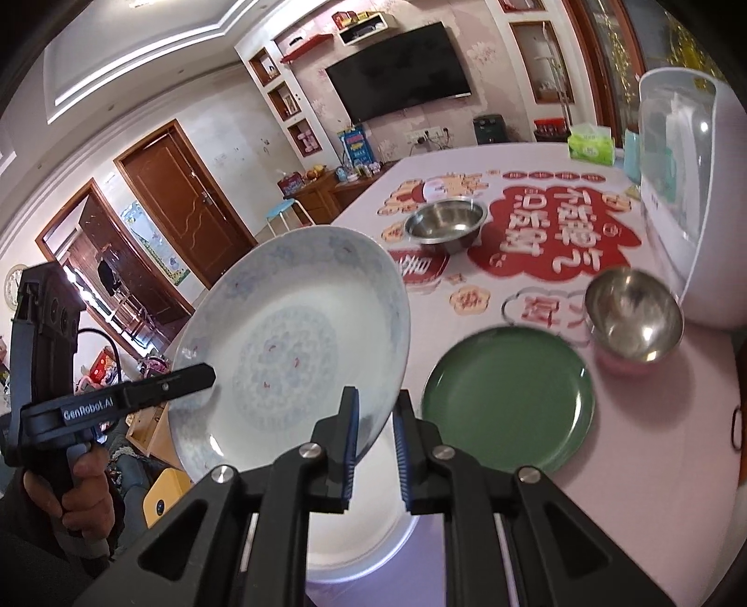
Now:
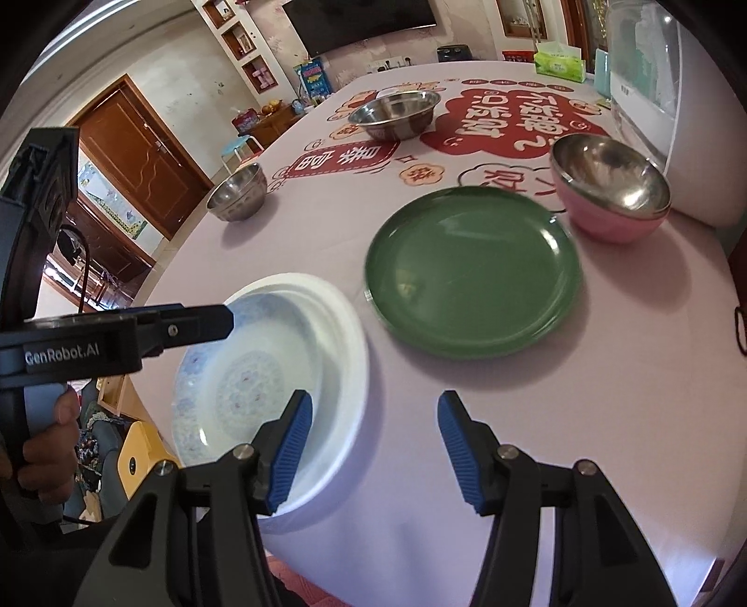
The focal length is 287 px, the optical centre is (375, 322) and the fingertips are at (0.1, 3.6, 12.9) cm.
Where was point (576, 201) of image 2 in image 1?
[598, 351]
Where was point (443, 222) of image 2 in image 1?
[487, 366]
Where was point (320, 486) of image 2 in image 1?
[366, 572]
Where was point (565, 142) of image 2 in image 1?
[596, 286]
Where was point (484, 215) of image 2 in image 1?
[522, 359]
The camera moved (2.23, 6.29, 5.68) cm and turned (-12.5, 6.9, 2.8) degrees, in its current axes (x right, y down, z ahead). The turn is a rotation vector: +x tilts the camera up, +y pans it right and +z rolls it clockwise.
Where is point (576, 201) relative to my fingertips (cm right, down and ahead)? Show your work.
Same point in image 1: (598, 351)
Lens distortion: too large to triangulate
Depth by eye ≈ 16.4 cm
Right of the camera ≈ 15.3 cm
Down from the camera ≈ -9.3 cm
From the fingertips = (right, down, depth) − fingertips = (15.3, -9.3, 16.4) − (0.1, 3.6, 12.9) = (15.2, -12.9, 3.5) cm
Between the fingers? no
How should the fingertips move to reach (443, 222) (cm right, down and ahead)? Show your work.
Same point in image 1: (487, 366)
Lens distortion: too large to triangulate
Depth by eye ≈ 24.8 cm
Right of the camera ≈ 6.3 cm
Down from the camera ≈ -9.2 cm
From the fingertips = (right, down, depth) − fingertips = (6.3, -9.2, 24.8) − (0.1, 3.6, 12.9) = (6.2, -12.8, 11.9) cm
Between the fingers? no
